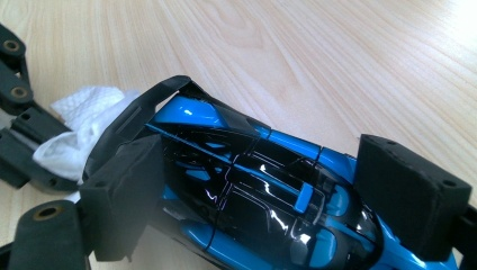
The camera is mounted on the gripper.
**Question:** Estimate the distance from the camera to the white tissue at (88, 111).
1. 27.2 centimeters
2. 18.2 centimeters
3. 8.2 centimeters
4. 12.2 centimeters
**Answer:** 4.

